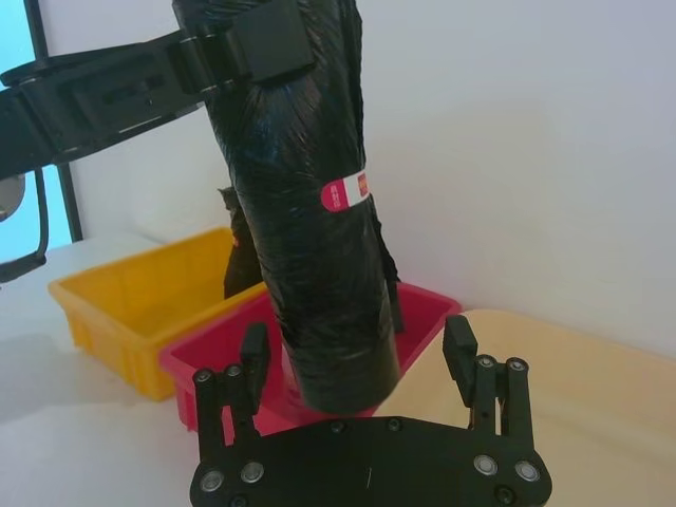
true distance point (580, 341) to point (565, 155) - 6.4 inches.
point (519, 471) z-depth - 4.0 inches.
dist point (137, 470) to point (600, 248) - 16.4 inches.
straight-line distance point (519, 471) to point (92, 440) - 13.9 inches.
